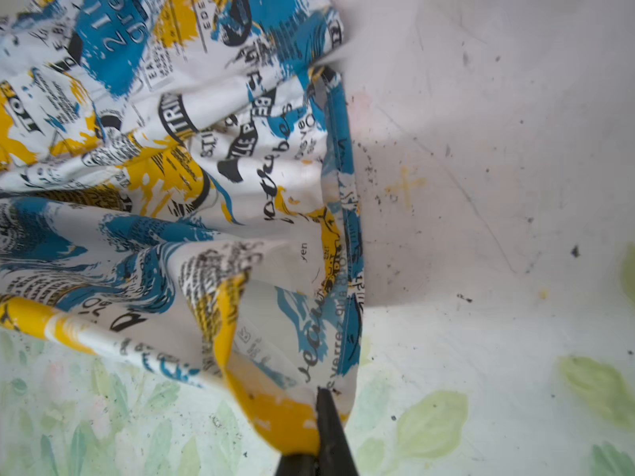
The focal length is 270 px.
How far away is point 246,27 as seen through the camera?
22.0 cm

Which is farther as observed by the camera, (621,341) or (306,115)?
(306,115)

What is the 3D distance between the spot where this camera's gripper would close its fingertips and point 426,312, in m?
0.104

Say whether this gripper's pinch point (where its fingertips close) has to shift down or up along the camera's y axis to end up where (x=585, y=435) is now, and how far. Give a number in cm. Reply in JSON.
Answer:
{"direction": "down", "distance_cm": 4.2}

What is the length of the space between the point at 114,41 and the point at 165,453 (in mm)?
364

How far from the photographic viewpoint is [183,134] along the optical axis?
0.217 meters

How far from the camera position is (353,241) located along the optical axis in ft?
0.595

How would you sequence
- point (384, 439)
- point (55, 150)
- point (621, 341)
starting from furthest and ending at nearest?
1. point (55, 150)
2. point (384, 439)
3. point (621, 341)

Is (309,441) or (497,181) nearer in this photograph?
(309,441)

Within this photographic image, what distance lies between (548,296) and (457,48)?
15.0 centimetres

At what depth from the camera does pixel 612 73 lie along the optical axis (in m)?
0.148

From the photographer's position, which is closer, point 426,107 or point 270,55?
point 426,107

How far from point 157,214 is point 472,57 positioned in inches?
10.27

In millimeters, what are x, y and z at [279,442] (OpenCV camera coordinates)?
(-10, 48, 65)

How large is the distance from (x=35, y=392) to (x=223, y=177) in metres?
0.341

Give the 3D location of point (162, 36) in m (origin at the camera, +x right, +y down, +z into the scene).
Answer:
(-0.130, -0.157, 0.231)

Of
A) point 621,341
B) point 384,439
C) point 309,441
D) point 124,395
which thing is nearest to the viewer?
point 309,441

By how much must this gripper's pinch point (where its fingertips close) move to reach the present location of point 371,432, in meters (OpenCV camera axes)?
(0.038, 0.065, 0.080)

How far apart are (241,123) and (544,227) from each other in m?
0.212

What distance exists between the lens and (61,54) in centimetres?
25.8

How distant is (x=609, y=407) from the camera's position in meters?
0.134

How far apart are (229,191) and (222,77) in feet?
0.273

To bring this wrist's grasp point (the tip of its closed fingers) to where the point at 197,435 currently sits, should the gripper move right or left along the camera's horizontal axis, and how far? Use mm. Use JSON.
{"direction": "left", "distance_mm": 99}

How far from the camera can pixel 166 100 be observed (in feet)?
0.706

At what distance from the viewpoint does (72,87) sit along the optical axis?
27.2 cm

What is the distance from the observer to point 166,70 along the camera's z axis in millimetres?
226

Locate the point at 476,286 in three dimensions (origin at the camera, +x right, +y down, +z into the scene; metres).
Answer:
(0.095, 0.028, 0.159)
